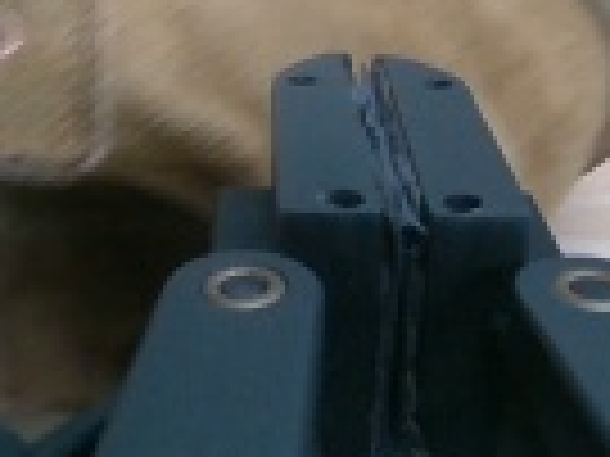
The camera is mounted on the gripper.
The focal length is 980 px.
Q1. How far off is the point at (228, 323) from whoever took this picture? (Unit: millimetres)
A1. 74

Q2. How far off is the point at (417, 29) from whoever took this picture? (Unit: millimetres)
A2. 156

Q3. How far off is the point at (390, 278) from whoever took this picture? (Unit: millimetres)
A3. 89

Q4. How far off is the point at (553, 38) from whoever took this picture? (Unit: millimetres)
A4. 176

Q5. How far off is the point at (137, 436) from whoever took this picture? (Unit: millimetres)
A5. 63

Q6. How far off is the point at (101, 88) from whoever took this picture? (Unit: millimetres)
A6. 119

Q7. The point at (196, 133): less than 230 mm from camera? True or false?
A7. true

